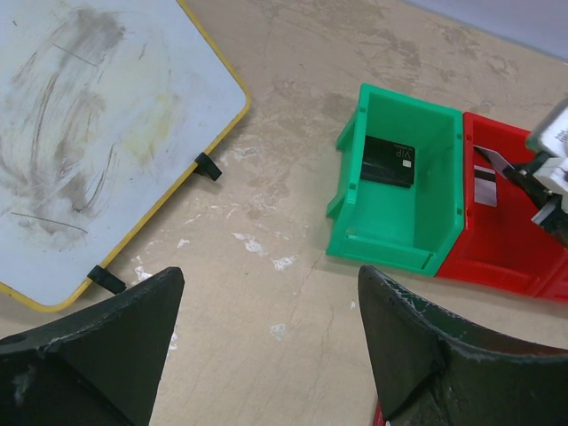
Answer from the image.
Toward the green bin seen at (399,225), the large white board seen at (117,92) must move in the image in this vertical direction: down.
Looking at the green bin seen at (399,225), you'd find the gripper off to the left in this shot.
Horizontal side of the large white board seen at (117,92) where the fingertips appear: right
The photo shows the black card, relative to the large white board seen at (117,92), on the right.
